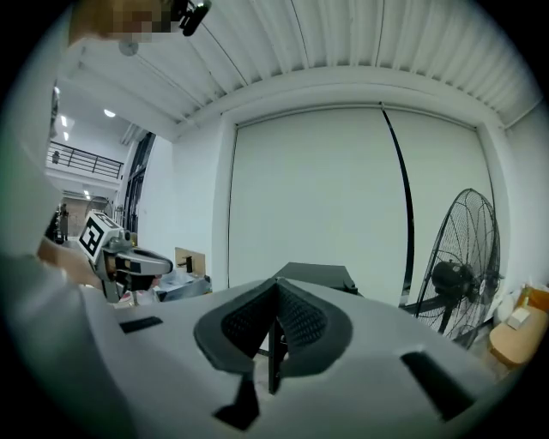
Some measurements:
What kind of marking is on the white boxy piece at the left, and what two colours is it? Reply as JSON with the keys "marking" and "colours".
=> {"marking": "square fiducial-style code", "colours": ["black", "white"]}
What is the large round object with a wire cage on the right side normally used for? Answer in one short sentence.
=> It is used to blow air and keep people cool.
Could you figure out which of point (226, 165) and the point located at (315, 277) is farther away? Reply in plain English.
=> That would be point (226, 165).
What distance is point (208, 161) from the camera at? Reply in plain English.
=> 1.34 metres or so.
Depth of point (224, 195) from the viewer? Reply in plain English.
=> 1.38 metres.
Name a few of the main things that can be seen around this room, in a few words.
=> Gripper jaws, caged fan, pale blinds, railing, ceiling lights
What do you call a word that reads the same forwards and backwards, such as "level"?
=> A palindrome
